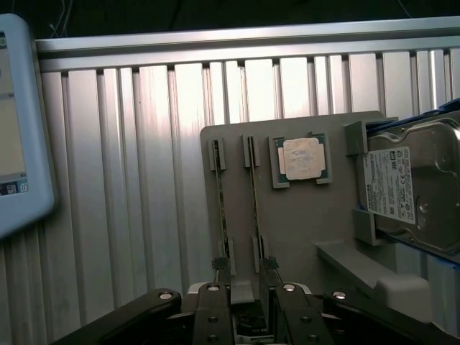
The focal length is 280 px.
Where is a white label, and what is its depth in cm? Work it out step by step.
Pixel: (388, 185)
Edges: (385, 149), (391, 218)
Size in pixels = √((391 − 385)² + (218 − 149)²) = 69 px
Actual size ≈ 6.2 cm
Distance = focal length × actual size ÷ size in pixels = 280 × 6.2 ÷ 69 = 25.2 cm
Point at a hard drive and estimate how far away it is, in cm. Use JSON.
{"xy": [420, 180], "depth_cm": 21.0}
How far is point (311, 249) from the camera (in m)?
0.316
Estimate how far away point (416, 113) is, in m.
0.326
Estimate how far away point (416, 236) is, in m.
0.222
